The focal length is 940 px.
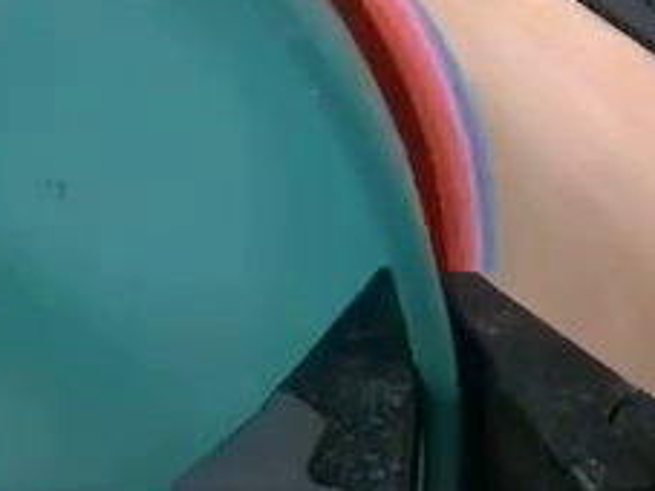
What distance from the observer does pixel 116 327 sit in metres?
0.137

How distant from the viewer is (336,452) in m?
0.066

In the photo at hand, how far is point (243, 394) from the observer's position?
5.08 inches

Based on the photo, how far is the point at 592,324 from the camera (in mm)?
240

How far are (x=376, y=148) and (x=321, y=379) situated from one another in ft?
0.070

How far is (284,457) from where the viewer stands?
0.065 metres

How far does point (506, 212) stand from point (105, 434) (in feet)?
0.444

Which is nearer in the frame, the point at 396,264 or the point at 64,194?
the point at 396,264

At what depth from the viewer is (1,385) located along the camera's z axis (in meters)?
0.147

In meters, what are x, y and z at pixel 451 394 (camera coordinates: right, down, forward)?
(0.012, 0.014, 0.088)

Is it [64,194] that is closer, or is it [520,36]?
[64,194]

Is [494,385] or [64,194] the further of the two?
[64,194]

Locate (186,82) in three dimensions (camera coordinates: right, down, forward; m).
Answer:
(-0.018, -0.020, 0.114)

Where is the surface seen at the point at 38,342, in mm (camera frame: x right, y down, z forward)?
(-43, 14, 143)

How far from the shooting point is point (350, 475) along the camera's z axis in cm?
6.3

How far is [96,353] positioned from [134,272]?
16mm

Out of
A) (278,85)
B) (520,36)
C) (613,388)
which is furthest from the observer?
(520,36)

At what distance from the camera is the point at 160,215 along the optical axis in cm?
12.6

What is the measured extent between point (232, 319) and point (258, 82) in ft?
0.112

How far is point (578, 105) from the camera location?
24.1 cm

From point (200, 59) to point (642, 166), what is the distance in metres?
0.158

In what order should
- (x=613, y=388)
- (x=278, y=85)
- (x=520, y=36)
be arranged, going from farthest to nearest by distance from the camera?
1. (x=520, y=36)
2. (x=278, y=85)
3. (x=613, y=388)

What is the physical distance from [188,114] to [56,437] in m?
0.059
